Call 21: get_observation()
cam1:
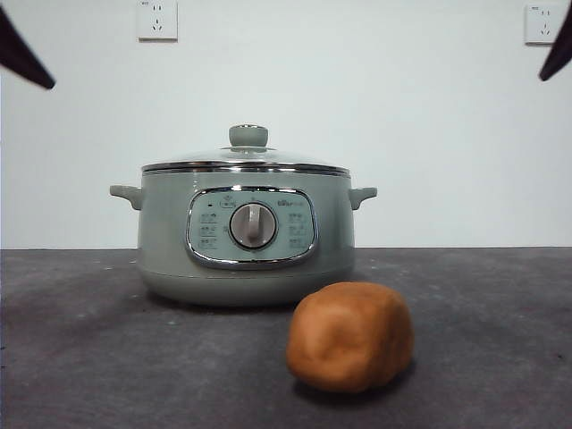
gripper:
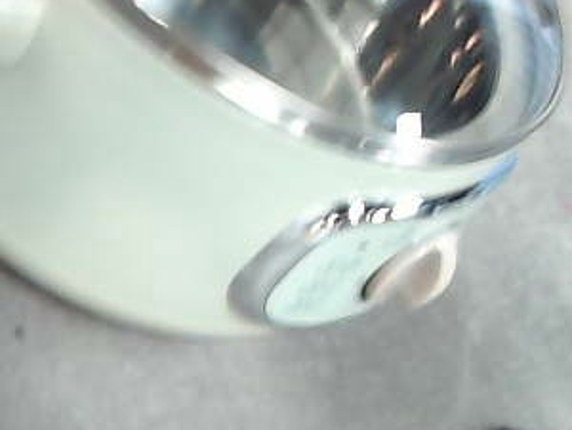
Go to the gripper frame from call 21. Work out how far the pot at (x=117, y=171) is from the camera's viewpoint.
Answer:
about 25 cm
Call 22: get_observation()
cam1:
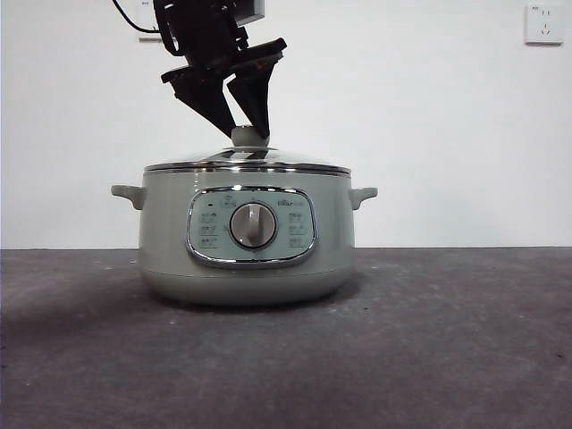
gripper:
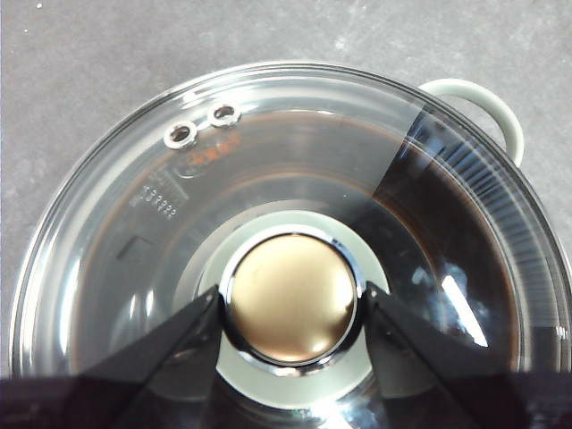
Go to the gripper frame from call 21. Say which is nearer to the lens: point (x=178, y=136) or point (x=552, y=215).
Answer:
point (x=178, y=136)
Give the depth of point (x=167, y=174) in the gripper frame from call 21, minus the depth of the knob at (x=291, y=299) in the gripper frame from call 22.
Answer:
13 cm
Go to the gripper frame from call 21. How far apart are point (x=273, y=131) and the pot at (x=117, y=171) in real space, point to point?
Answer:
about 5 cm
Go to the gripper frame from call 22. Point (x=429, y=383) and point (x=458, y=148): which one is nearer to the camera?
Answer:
point (x=429, y=383)
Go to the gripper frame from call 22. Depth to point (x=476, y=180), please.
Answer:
about 17 cm
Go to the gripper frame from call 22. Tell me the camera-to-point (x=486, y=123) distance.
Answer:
about 35 cm
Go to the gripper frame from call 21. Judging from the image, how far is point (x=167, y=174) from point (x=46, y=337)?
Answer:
about 10 cm
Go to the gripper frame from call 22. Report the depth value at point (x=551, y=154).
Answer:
about 34 cm
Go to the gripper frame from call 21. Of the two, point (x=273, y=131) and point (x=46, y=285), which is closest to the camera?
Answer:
point (x=273, y=131)
